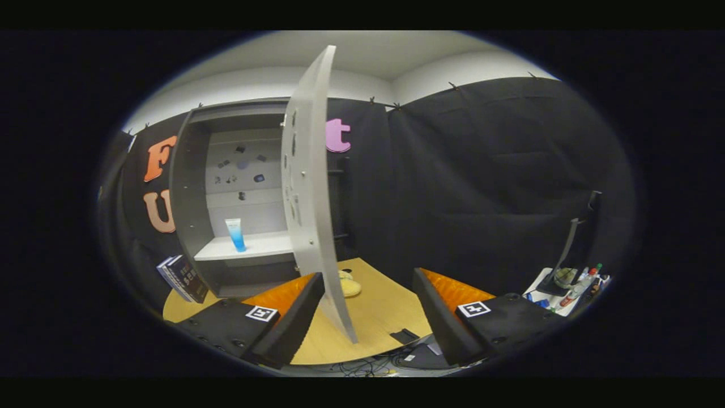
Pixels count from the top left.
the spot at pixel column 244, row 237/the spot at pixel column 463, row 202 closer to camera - the spot at pixel column 244, row 237
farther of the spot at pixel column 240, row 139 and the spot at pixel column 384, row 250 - the spot at pixel column 384, row 250
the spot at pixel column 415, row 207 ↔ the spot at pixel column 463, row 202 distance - 33 cm
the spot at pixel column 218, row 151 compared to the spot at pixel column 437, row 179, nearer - the spot at pixel column 218, row 151
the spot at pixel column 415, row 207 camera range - 118 cm
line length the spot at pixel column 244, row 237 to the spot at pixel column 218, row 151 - 47 cm
